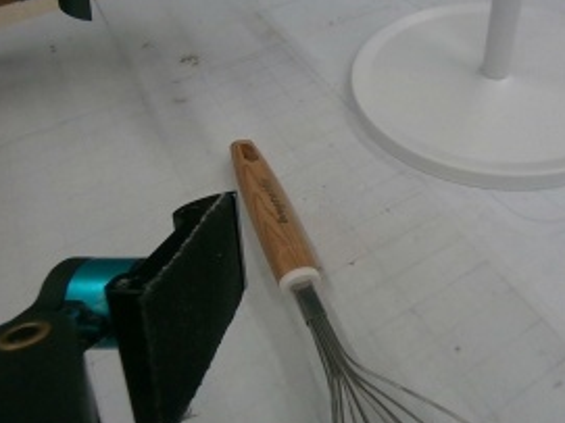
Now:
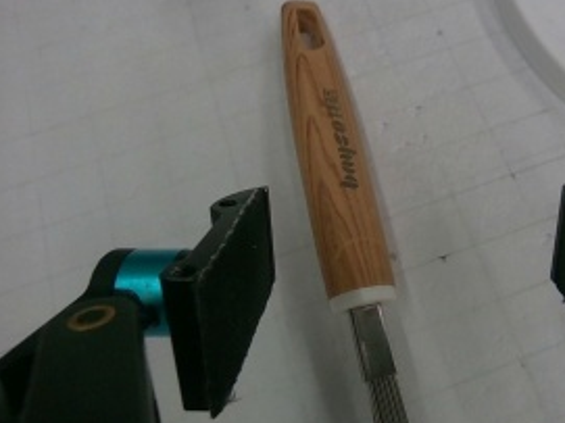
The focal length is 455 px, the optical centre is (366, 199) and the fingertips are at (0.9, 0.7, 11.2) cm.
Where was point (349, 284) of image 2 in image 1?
[288, 269]
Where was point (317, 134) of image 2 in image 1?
[260, 200]
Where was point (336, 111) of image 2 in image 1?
[270, 188]
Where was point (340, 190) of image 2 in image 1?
[277, 224]
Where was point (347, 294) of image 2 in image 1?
[287, 275]
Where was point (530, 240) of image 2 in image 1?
[403, 243]
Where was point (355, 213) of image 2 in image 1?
[288, 234]
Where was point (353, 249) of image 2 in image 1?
[289, 251]
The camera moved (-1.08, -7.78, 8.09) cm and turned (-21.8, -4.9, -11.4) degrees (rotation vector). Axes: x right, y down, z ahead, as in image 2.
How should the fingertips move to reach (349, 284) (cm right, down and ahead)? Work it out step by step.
Same point in image 1: (288, 269)
Lens distortion: small
Corrected for the turn = (288, 269) rotated by (21.8, 4.9, 11.4) degrees = (332, 81)
Parallax in y = 81 - 284 = -203 px
Pixels from centre = 81 - 199 = -118 px
Depth = (focal length * move down - pixels from centre * move ahead) / parallax = (455 * (-7.78) - (-118) * 8.09) / (-203) = (-3539.9 - (-954.62)) / (-203) = -2585.28 / (-203) = 12.7 cm
Right of the camera = (x - centre x) * depth / focal length = (349 - 366) * 12.7 / 455 = -0.5 cm
Down from the camera = (y - centre y) * depth / focal length = (284 - 199) * 12.7 / 455 = 2.4 cm
From the fingertips = (right, down, depth) - fingertips = (-0.5, 2.4, 12.7) - (0.9, 0.7, 11.2) = (-1.4, 1.7, 1.5) cm
Between the fingers? no
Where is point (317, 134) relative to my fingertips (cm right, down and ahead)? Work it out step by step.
Same point in image 1: (260, 200)
Lens distortion: small
Corrected for the turn = (260, 200) rotated by (21.8, 4.9, 11.4) degrees = (314, 1)
Parallax in y = 1 - 134 = -133 px
Pixels from centre = 1 - 199 = -198 px
Depth = (focal length * move down - pixels from centre * move ahead) / parallax = (455 * (-7.78) - (-198) * 8.09) / (-133) = (-3539.9 - (-1601.82)) / (-133) = -1938.08 / (-133) = 14.6 cm
Right of the camera = (x - centre x) * depth / focal length = (317 - 366) * 14.6 / 455 = -1.6 cm
Down from the camera = (y - centre y) * depth / focal length = (134 - 199) * 14.6 / 455 = -2.1 cm
From the fingertips = (right, down, depth) - fingertips = (-1.6, -2.1, 14.6) - (0.9, 0.7, 11.2) = (-2.5, -2.8, 3.4) cm
Between the fingers? no
